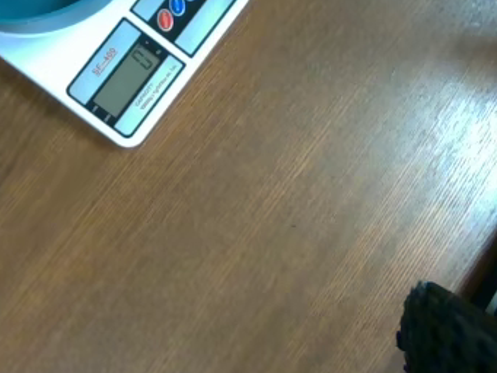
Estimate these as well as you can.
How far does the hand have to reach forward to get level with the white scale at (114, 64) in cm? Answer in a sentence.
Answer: That'd be 24.9 cm.
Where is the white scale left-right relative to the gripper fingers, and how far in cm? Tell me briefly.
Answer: 5.4 cm left, more or less.
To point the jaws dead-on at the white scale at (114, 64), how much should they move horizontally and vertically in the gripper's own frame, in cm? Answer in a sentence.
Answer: Move the gripper 5.4 cm left and 2.9 cm down.
